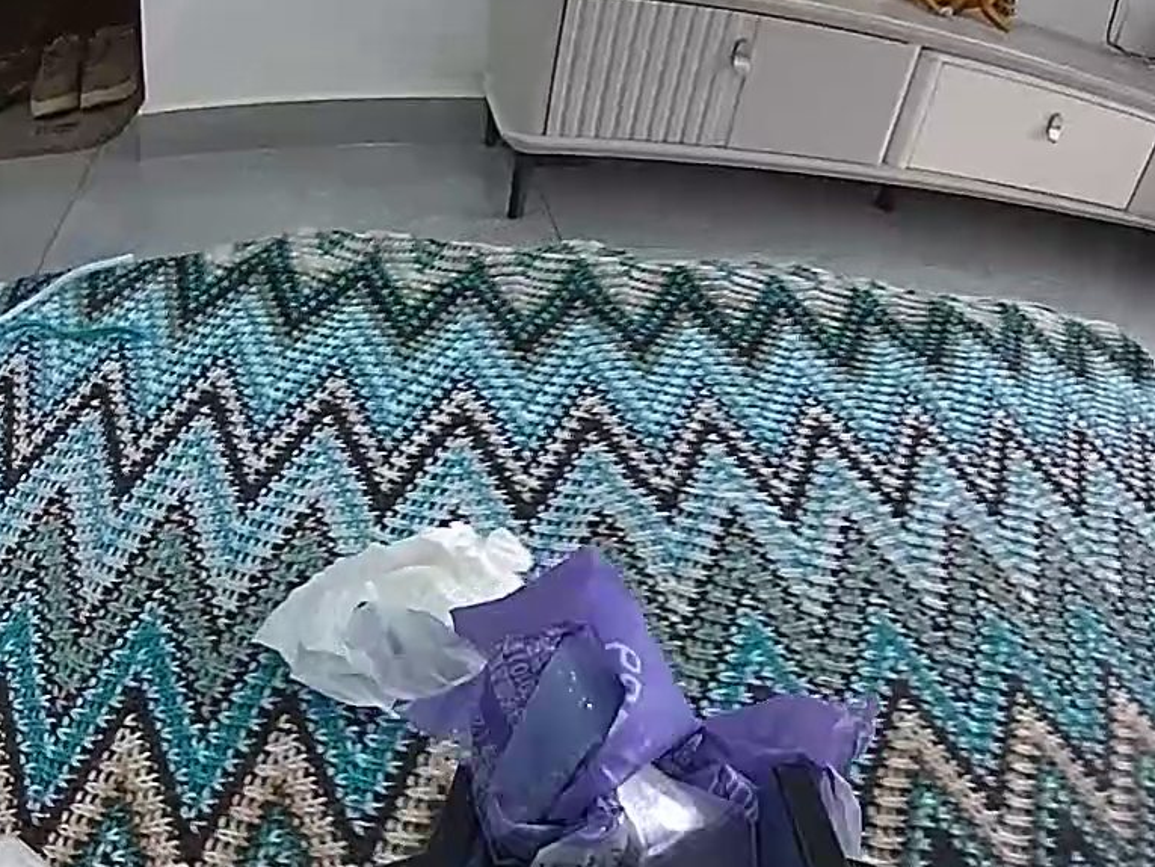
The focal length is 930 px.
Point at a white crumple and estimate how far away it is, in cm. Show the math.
Pixel: (391, 604)
Edges: (292, 672), (531, 558)
Size in the image = √((531 − 292)² + (672 − 558)²) = 265 px
Real size ≈ 6.8 cm
Depth = focal length × real size ÷ size in the image = 930 × 6.8 ÷ 265 = 23.9 cm
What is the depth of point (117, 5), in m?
1.544
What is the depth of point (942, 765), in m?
0.250
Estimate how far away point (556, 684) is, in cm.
11.2
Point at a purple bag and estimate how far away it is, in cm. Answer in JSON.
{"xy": [603, 710], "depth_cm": 11.1}
